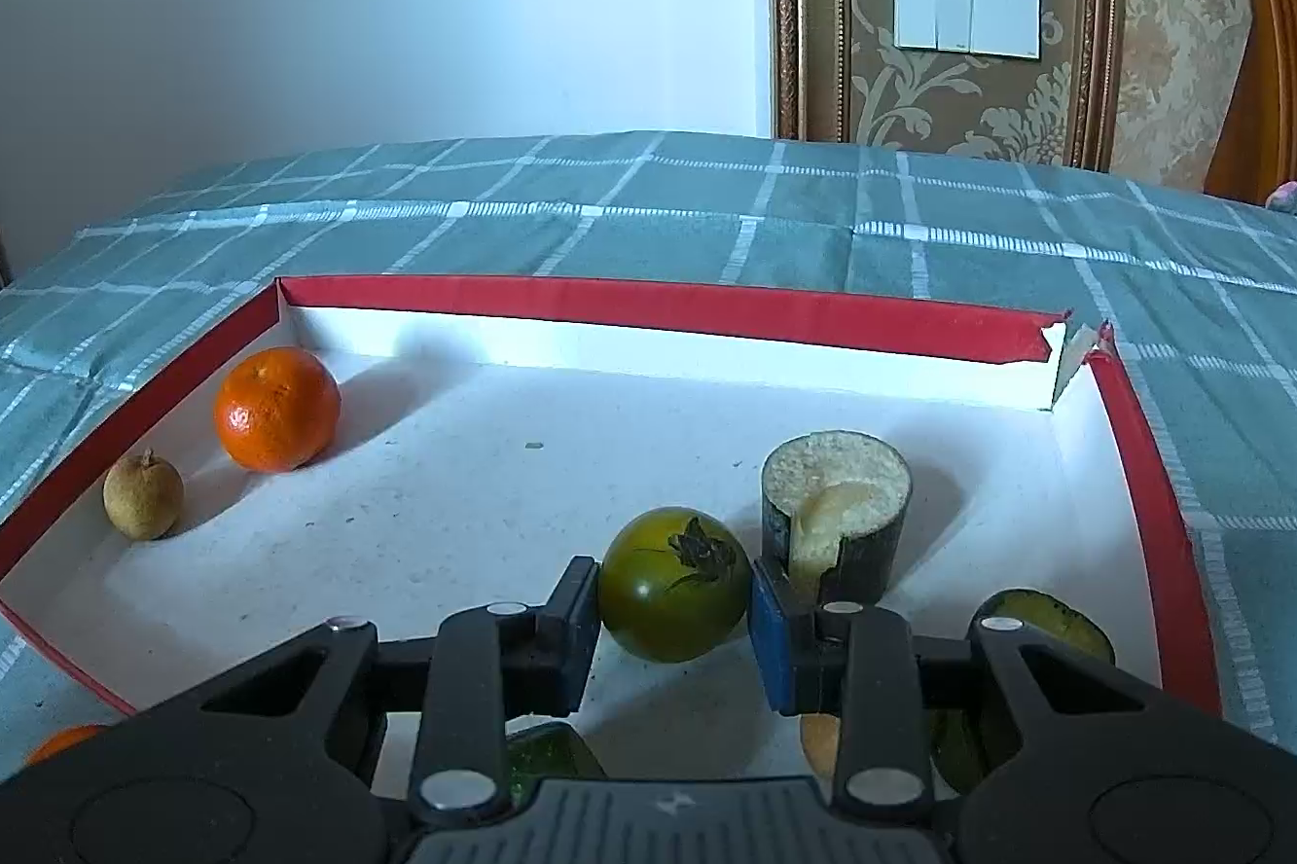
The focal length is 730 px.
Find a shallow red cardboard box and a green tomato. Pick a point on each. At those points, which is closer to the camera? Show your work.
Shallow red cardboard box: pixel (1158, 493), depth ~ 15.2 cm
Green tomato: pixel (673, 583), depth ~ 12.7 cm
Depths: 12.7 < 15.2
Answer: green tomato
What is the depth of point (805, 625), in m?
0.097
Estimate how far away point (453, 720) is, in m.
0.067
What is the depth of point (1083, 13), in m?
0.651
